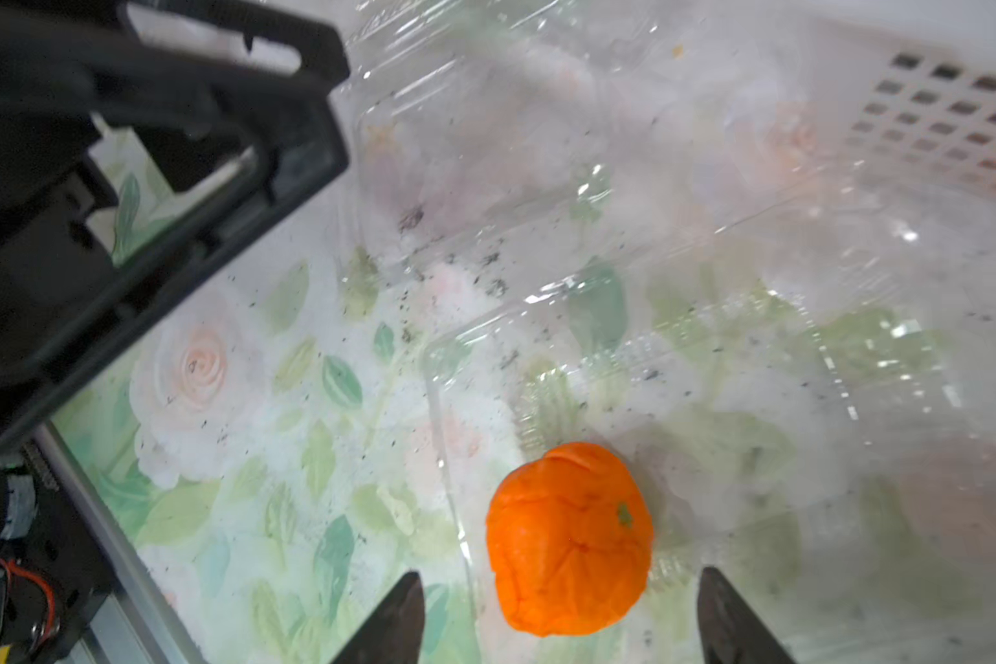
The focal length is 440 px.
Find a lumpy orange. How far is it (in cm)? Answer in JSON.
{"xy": [571, 532], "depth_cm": 14.3}
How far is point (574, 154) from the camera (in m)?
0.230
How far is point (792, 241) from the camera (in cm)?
19.4
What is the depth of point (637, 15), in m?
0.237
